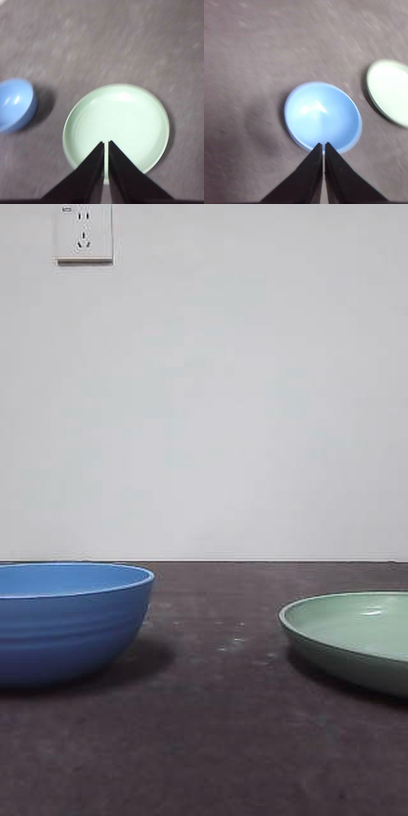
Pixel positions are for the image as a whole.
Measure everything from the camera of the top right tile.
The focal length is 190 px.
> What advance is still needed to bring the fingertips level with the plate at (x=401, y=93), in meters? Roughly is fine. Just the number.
0.38
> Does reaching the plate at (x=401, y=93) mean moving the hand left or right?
right
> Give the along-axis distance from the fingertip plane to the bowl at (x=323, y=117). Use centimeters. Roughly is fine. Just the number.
24
